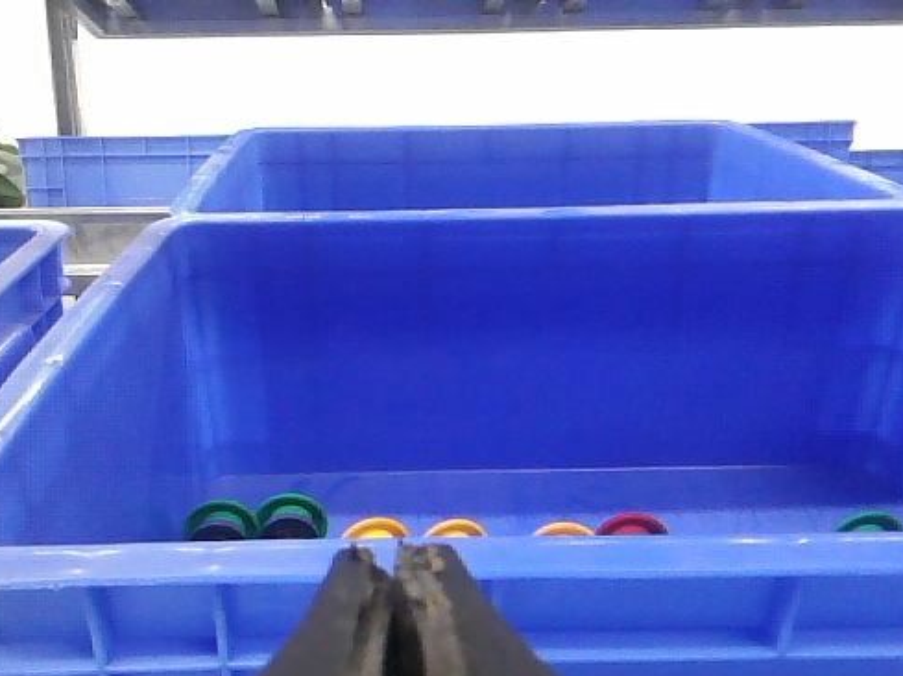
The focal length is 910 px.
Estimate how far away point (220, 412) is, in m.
0.523
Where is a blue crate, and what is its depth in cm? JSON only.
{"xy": [591, 165], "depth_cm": 77.2}
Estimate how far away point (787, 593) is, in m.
0.213
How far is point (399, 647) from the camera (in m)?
0.107
